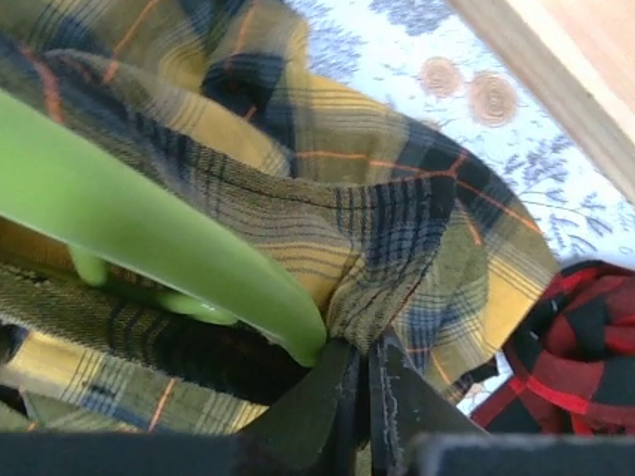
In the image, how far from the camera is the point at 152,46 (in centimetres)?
30.8

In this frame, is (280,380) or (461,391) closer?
(280,380)

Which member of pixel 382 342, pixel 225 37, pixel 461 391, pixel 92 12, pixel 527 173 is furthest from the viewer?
pixel 527 173

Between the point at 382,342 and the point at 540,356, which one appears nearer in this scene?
the point at 382,342

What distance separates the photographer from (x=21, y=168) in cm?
8.0

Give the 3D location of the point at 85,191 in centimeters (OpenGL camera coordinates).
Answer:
(-3.3, 0.7, -8.5)

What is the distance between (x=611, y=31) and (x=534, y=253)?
197 millimetres

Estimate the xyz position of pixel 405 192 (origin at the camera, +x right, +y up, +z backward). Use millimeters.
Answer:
(22, 11, -142)

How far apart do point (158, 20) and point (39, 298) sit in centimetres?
22.6

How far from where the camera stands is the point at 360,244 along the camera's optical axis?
140 millimetres

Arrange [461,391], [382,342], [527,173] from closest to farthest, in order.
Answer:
[382,342] < [461,391] < [527,173]

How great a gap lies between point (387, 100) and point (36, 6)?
0.202 metres

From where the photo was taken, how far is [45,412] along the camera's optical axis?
0.297 m

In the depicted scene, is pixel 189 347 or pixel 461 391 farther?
pixel 461 391

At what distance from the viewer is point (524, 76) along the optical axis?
389 mm

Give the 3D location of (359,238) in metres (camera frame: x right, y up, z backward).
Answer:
(0.010, 0.000, -0.140)

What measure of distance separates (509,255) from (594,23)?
20.2 cm

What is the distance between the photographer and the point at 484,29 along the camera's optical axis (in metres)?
0.380

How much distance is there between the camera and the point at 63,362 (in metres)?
0.287

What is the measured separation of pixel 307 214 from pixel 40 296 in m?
0.059

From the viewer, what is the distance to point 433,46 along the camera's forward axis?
0.386 meters

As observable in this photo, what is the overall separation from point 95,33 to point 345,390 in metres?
0.259

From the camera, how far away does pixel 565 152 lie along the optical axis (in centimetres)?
40.2
